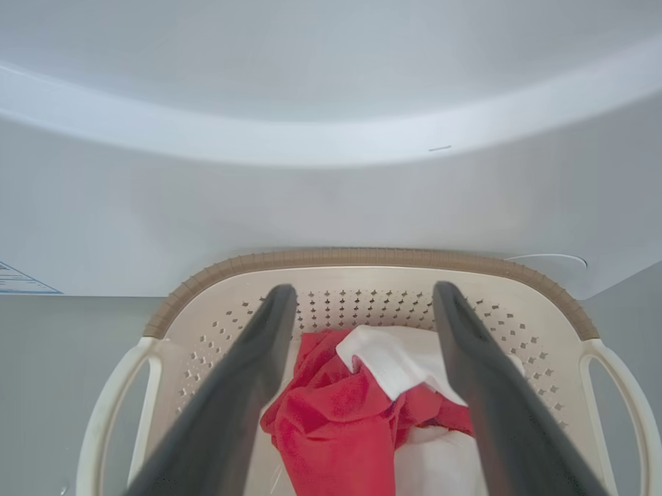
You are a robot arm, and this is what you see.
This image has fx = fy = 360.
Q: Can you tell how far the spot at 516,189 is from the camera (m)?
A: About 0.219 meters from the camera.
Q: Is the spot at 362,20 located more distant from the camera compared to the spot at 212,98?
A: no
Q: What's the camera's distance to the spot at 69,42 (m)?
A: About 0.164 meters from the camera.
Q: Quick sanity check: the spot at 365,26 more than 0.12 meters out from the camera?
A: yes
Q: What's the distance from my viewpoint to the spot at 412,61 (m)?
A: That's 0.164 meters.
